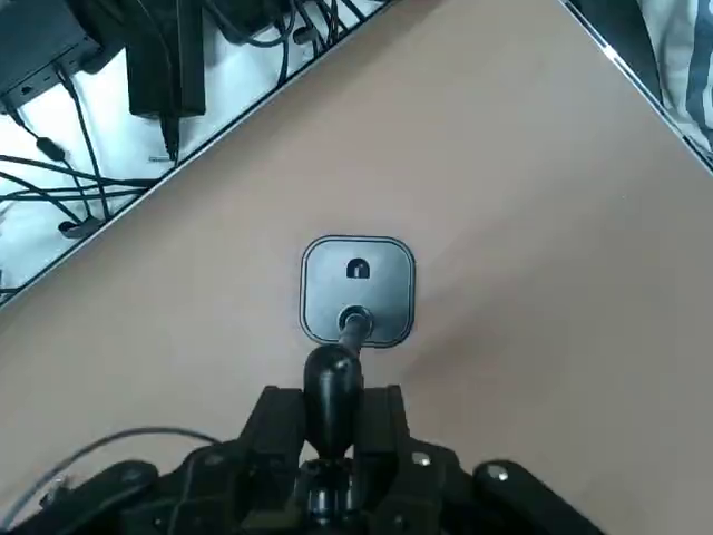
> What's the range from the camera to the surface at [556, 399]?
471 mm.
> How far does the surface at [471, 221] lie from the point of view of this shot?
488 mm.
> How far is the surface at [270, 94] from where the picture was taken?
512 mm.
> how far away is the surface at [539, 375] from the camera in this shot
474 mm.
> Please tell me the depth of the surface at [105, 416] as seen from the camera.
488 mm.
> Check: the surface at [397, 366] nearer than 800 mm to camera? True or false?
True.
> How much distance separates the camera from the surface at [3, 243]?
508 mm.
> If I drew a straight line from the surface at [471, 221] to the surface at [556, 399], how long would it be?
218 mm.
